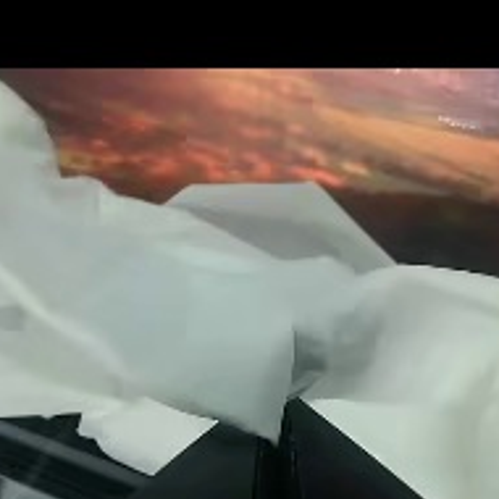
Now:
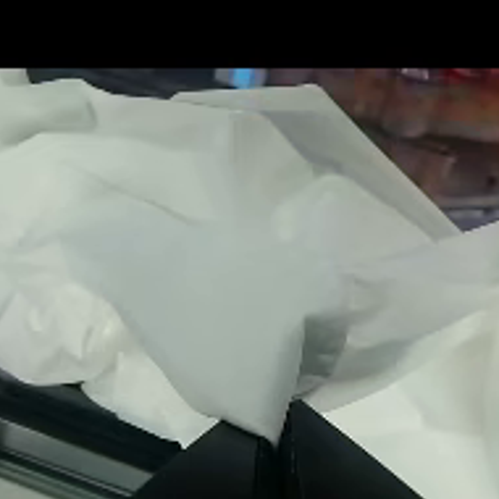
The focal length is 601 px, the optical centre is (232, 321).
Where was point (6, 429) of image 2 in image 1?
[1, 486]
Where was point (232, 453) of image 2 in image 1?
on the gripper
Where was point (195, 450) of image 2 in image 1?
on the gripper
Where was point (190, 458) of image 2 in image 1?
on the gripper
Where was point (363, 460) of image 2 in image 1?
on the gripper
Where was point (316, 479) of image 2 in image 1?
on the gripper
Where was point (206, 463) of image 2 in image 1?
on the gripper
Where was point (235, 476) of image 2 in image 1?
on the gripper
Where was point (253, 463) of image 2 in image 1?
on the gripper
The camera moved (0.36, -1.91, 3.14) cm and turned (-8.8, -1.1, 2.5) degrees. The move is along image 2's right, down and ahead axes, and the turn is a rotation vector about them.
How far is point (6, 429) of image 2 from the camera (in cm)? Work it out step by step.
In image 1: (1, 486)
Lens distortion: small
Without the rotation = (1, 486) rotated by (8.8, 1.1, -2.5) degrees = (26, 398)
Disparity in y = 398 - 429 = -31 px
Pixels from centre = 398 - 321 = 77 px
Depth = (focal length * move down - pixels from centre * move ahead) / disparity = (601 * (-1.91) - 77 * 3.14) / (-31) = (-1147.91 - 241.78) / (-31) = -1389.69 / (-31) = 44.8 cm
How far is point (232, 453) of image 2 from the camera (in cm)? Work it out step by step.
In image 1: it moves with the camera, so can't triangulate
Depth: about 12.1 cm
